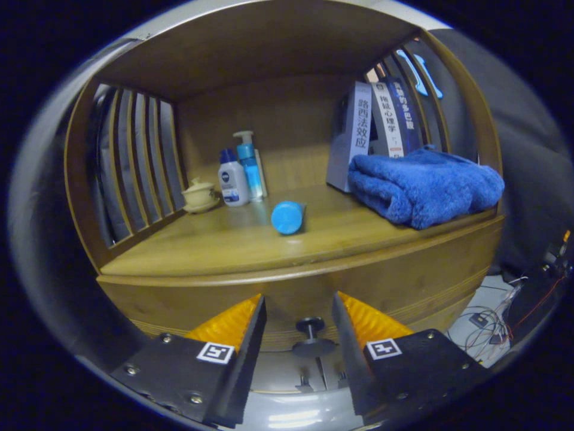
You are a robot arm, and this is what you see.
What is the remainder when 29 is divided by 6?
The remainder when 29 is divided by 6 is 5.
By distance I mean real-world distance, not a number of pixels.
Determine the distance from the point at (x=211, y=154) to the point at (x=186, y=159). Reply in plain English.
The distance of the point at (x=211, y=154) from the point at (x=186, y=159) is about 7.5 centimetres.
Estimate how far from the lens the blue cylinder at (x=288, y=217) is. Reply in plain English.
Relative to the camera, the blue cylinder at (x=288, y=217) sits at a depth of 19.4 centimetres.
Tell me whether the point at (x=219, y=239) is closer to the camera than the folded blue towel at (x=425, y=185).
No
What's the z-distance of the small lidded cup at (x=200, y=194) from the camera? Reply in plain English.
The small lidded cup at (x=200, y=194) is at a depth of 38.5 centimetres.
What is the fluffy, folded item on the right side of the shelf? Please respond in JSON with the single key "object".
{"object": "towel"}
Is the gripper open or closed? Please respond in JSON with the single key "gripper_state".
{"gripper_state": "open"}
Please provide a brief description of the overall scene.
A gripper with two orange and black fingers faces a wooden shelf unit with slatted sides. Various household items are arranged on the shelf, including bottles, a lidded cup, upright books and a folded piece of fabric. Dark material surrounds the unit, and some cables are visible at the lower right.
